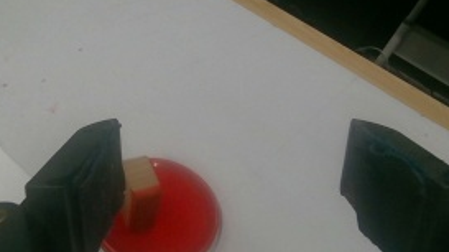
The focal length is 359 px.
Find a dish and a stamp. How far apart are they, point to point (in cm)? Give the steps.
Dish: at (189, 227), depth ≈ 20.6 cm
Stamp: at (145, 190), depth ≈ 17.6 cm
Gap across the image ≈ 3.4 cm
Depth gap = 20.6 - 17.6 = 3.0 cm
Total distance = √(gap across the image² + depth gap²) = √(3.4² + 3.0²) = 4.5 cm
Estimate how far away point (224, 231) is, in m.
0.23
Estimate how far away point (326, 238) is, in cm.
24.3
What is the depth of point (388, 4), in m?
1.49
